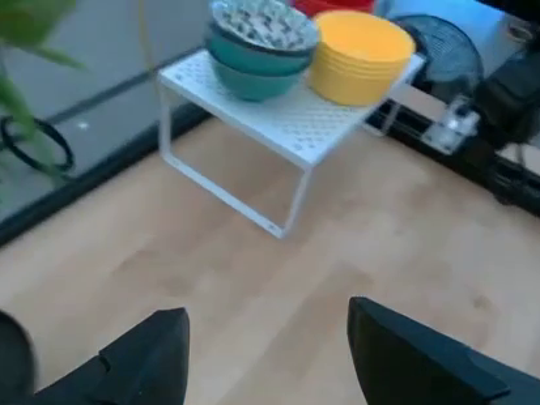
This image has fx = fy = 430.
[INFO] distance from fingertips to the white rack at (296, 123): 0.40 meters.
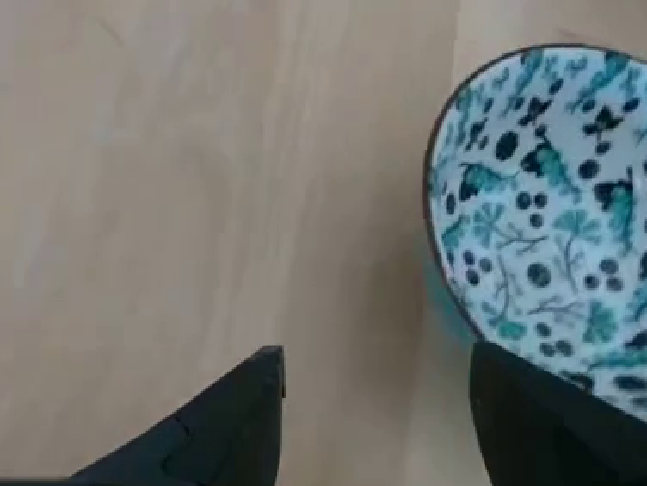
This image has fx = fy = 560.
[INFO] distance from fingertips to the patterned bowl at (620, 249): 0.13 meters.
